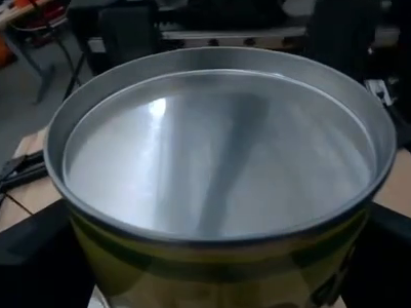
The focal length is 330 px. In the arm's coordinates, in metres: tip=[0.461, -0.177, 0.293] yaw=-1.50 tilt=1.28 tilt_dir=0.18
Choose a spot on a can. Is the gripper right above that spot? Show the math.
Can: pixel (217, 148)
Spot straight below the gripper: (218, 198)
Offset right in the image ≈ 0.009 m
Offset up in the image ≈ -0.012 m, after correcting for the viewing angle (in raw pixels, the point is above the landing spot)
Image right, in the arm's axes = (cos(yaw), sin(yaw)) = (cos(-1.50), sin(-1.50)) = (0.071, -0.997)
Image up, in the arm's axes = (-sin(yaw), cos(yaw)) = (0.997, 0.071)
Move = offset right × image right + offset up × image up = 0.009 × (0.071, -0.997) + (-0.012) × (0.997, 0.071) = (-0.011, -0.010) m
Target = tip + move = (0.461, -0.177) + (-0.011, -0.010) = (0.450, -0.187) m
Length of the move = √((-0.011)² + (-0.010)²) = 0.015 m
Lined up (within 0.02 m)? 0.015 < 0.02, so yes
